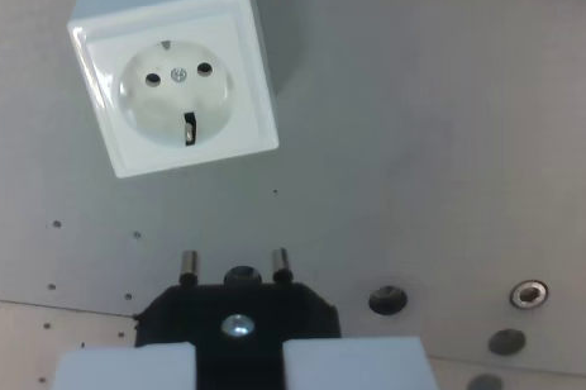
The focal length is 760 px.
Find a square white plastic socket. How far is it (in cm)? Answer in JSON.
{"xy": [165, 34], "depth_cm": 24.9}
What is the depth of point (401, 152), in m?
0.328
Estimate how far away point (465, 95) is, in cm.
31.5
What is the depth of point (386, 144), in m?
0.326
